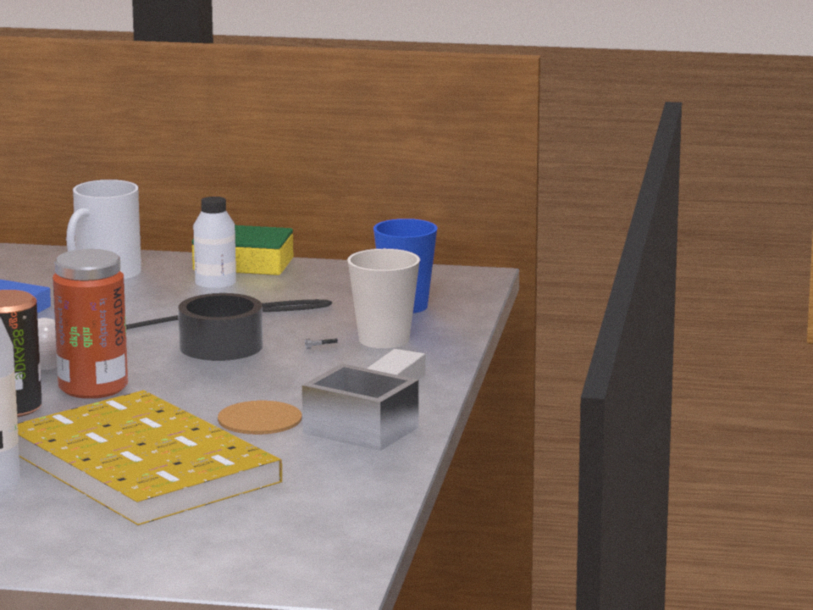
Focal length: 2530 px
Prompt: Would the surface at (x=378, y=146) be more than 6.7 ft from the camera in this shot? Yes or no?
Response: yes

Prompt: the surface at (x=328, y=257) or the coaster at pixel (x=259, y=417) nearer to camera
Response: the coaster at pixel (x=259, y=417)

Prompt: Which object lies further away from the lens, the surface at (x=736, y=553) or the bin at pixel (x=361, y=407)?
Response: the surface at (x=736, y=553)

Prompt: Tell me how far into the scene the bolt at pixel (x=318, y=342) sits, measured from the camera.
Response: 9.3 ft

Prompt: is the surface at (x=161, y=63) closer than 7.4 ft to the camera
Yes or no?
Response: no

Prompt: Using depth, how far is the surface at (x=378, y=146) from the coaster at pixel (x=259, y=417)?
Response: 2.1 ft

